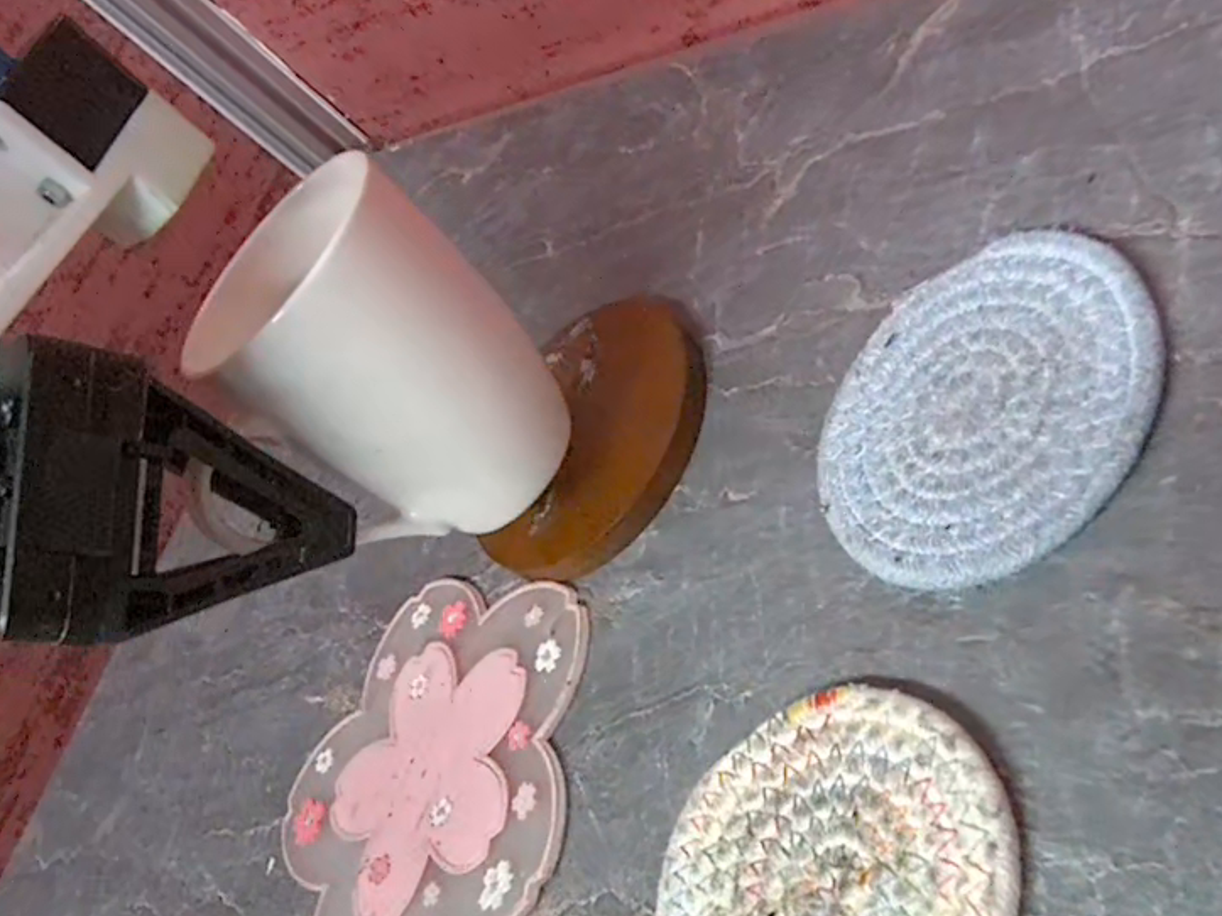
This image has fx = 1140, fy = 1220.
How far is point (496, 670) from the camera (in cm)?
41.0
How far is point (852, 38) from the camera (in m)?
0.45
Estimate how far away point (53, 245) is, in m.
0.28
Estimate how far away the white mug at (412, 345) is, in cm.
33.2
